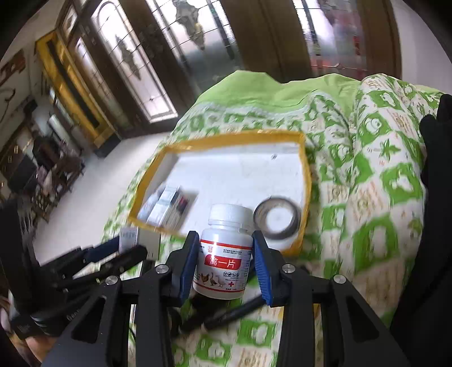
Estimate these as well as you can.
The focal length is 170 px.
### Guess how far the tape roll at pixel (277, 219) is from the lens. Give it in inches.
8.9 in.

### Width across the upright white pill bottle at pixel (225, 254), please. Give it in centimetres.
3.4 cm.

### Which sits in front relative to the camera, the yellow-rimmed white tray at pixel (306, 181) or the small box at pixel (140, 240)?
The small box.

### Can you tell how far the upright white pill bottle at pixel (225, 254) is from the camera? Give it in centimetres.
10.0 cm.

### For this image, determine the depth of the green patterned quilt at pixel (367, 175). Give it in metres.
0.122 m.

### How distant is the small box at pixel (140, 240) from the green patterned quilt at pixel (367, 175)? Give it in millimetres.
241 mm.

